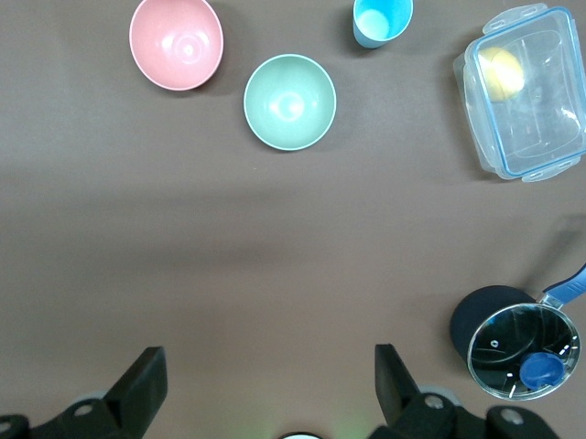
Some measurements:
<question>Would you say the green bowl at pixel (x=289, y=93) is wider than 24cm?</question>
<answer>no</answer>
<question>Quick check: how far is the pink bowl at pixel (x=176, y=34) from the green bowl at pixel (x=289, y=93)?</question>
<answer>Roughly 19.6cm in a straight line.</answer>
